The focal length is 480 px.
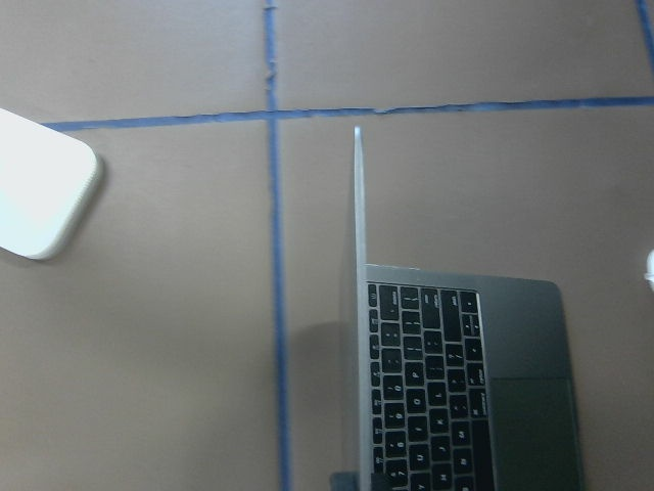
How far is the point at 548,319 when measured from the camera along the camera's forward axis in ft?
1.382

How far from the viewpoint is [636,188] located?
450mm

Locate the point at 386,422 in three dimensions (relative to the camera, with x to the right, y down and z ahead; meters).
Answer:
(0.046, 0.135, 0.368)

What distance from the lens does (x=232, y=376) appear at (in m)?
0.419

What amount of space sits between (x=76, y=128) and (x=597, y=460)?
1.871 ft

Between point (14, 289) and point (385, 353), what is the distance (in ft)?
1.133

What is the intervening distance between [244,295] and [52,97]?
0.951 feet

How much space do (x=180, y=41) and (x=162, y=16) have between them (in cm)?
3.7

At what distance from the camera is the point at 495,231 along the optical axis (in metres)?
0.444

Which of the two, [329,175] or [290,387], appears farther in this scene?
[329,175]

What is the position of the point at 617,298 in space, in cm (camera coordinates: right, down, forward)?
(26.2, 4.5, 42.7)

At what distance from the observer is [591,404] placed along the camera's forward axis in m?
0.408

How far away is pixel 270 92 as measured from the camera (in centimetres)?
48.2

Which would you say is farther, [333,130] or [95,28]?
[95,28]

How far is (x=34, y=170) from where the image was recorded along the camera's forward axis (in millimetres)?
449

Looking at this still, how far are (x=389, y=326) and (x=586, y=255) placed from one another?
198mm

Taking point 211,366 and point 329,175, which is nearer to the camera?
point 211,366

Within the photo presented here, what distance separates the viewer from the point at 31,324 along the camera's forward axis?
433 mm

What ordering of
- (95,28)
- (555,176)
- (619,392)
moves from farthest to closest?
(95,28), (555,176), (619,392)

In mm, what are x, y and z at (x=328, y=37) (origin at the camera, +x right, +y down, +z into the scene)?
(1, -220, 495)

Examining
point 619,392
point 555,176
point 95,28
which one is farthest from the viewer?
point 95,28

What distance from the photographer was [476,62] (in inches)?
19.06

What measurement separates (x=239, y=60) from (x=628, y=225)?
16.25 inches
